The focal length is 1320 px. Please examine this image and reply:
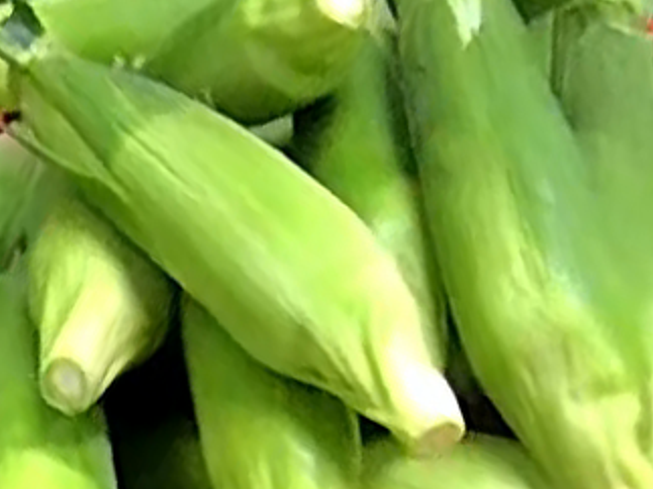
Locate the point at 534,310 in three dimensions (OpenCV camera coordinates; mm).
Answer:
(67, 21, 434)

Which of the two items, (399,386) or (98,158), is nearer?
(399,386)

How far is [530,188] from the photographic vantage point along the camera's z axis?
465mm

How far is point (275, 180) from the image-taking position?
0.434 meters

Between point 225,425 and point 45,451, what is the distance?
6.6cm

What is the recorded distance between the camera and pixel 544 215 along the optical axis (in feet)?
1.516

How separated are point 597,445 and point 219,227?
0.456 ft

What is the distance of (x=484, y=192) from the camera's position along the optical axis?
0.466 m

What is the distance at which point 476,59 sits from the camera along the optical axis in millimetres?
487

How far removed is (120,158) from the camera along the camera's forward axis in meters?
0.463

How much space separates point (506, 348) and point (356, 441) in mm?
60

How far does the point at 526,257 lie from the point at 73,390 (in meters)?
0.159

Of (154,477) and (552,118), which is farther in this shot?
(154,477)

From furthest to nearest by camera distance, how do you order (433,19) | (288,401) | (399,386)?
(433,19)
(288,401)
(399,386)

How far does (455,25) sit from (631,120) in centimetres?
8.1

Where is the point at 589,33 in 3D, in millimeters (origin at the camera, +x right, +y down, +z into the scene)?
(101, -82, 515)

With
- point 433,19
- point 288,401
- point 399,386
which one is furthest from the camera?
point 433,19

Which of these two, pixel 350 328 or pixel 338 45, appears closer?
pixel 350 328

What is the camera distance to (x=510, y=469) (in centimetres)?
45.7

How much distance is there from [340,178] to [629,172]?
0.111 meters

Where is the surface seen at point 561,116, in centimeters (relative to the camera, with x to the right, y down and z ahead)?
(8.6, -4.7, 48.8)

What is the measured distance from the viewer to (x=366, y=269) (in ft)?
1.375

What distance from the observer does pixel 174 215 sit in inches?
17.37
